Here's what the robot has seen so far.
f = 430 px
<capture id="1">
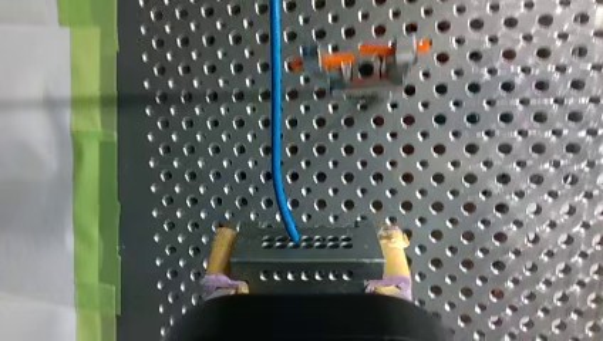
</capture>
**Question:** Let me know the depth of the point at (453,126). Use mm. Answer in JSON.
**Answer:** {"answer_mm": 282}

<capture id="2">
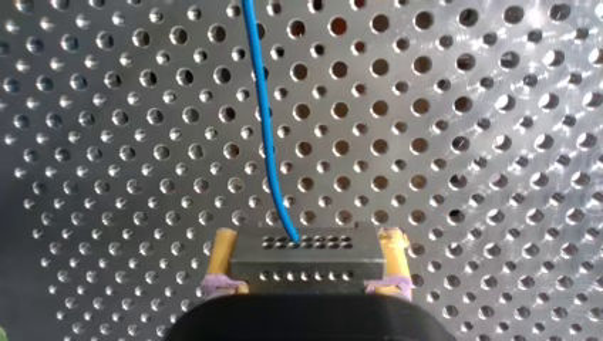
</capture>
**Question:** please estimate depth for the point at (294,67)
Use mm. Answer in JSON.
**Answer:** {"answer_mm": 220}

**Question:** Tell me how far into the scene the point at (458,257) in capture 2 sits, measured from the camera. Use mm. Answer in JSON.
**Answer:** {"answer_mm": 240}

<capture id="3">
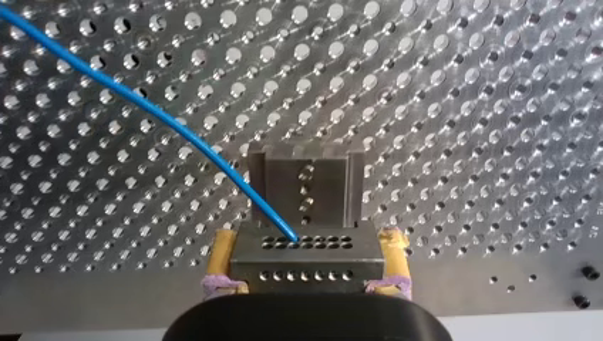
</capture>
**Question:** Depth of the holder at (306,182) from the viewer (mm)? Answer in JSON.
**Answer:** {"answer_mm": 163}

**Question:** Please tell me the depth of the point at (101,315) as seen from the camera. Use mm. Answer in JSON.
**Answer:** {"answer_mm": 353}

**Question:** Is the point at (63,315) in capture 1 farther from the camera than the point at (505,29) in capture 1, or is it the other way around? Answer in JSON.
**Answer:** {"answer": "point at (63,315) in capture 1"}

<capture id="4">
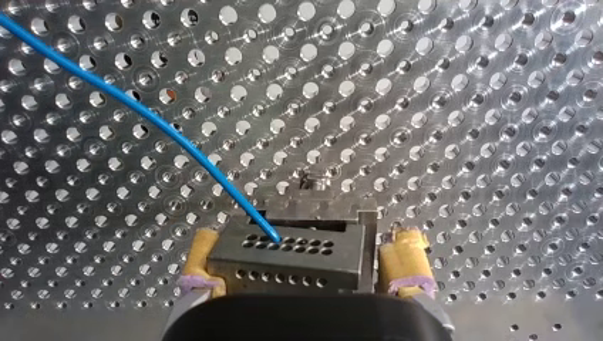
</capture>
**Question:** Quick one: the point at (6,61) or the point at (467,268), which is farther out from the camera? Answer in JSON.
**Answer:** {"answer": "point at (467,268)"}

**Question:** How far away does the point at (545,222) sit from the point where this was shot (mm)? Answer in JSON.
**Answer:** {"answer_mm": 270}

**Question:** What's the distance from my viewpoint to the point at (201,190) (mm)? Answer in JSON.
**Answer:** {"answer_mm": 268}

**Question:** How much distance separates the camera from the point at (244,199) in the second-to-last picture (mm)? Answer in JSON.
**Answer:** {"answer_mm": 299}

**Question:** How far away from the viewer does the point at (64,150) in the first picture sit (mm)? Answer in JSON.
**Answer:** {"answer_mm": 347}

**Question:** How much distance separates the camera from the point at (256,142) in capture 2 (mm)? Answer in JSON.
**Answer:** {"answer_mm": 232}

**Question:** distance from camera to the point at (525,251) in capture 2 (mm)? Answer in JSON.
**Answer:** {"answer_mm": 238}

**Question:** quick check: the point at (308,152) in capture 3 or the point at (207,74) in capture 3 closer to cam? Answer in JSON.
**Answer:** {"answer": "point at (308,152) in capture 3"}

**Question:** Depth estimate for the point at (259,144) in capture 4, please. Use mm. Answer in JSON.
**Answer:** {"answer_mm": 252}

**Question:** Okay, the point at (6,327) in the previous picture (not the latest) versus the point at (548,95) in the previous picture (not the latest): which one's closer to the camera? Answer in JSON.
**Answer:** {"answer": "point at (548,95) in the previous picture (not the latest)"}

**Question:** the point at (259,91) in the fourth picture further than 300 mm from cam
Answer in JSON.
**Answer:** {"answer": false}

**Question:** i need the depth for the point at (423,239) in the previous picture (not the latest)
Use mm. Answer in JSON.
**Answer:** {"answer_mm": 318}

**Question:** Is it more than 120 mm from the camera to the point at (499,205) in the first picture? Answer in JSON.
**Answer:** {"answer": true}

